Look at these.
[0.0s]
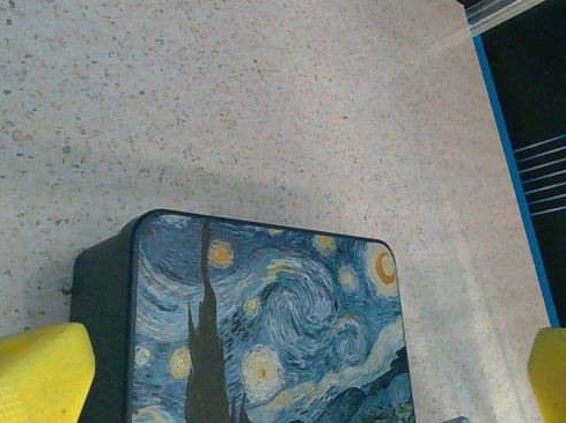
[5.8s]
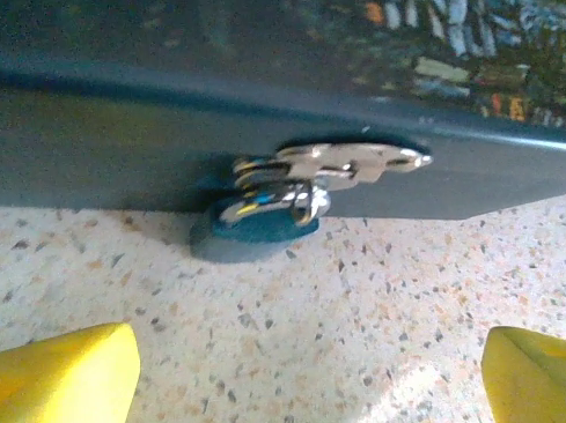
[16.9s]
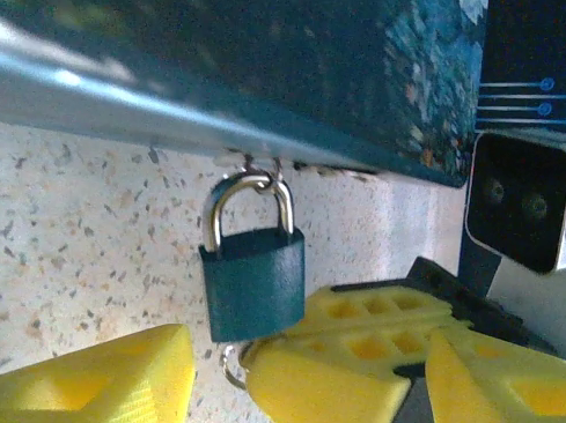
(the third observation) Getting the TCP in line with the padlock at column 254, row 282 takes 1.3 centimeters to the left and 0.6 centimeters up.
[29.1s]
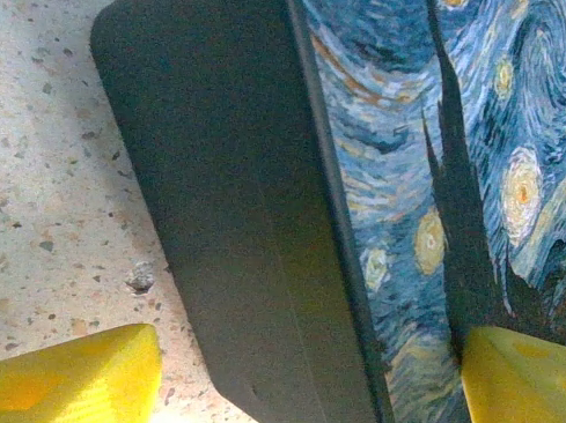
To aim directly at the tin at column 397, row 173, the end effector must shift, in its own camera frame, up.
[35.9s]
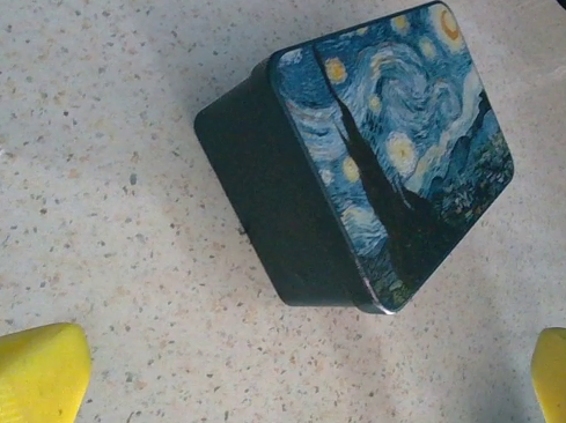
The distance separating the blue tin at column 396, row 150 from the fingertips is 15.0 centimeters.
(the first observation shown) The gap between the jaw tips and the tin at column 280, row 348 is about 12.2 centimeters.
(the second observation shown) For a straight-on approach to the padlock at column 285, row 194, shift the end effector 0.5 centimeters to the left and 3.3 centimeters up.
